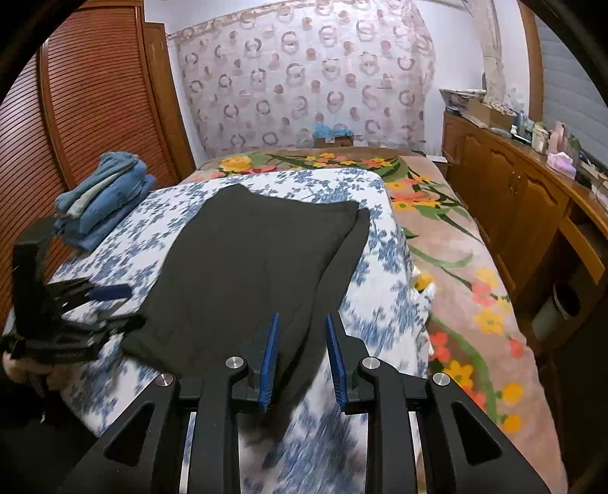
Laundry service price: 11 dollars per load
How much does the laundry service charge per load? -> The laundry service charges 11 dollars per load.
Seen from the camera, which is farther off, the pants @ <247, 266> or the point at <461, 97>? -> point at <461, 97>
How far back from the lens is the flowered blanket @ <456, 266>, in inches? Leave out the unit. -> 21.0
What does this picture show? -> It shows a bedroom where robotic grippers are positioned around a bed with a dark piece of fabric laid out on it and a stack of folded blue fabric nearby.
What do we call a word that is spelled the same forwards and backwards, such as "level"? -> It is called a palindrome.
what is distance of the point at <423, 85> to the camera
Report lengths in inches. Leave out the unit. -> 51.6
Based on this photo, what's the distance between the pants @ <247, 266> and the flowered blanket @ <456, 266>, in inches? Leave out the unit. -> 21.8
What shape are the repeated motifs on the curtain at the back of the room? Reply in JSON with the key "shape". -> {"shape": "ring"}
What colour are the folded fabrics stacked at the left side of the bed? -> Mostly blue
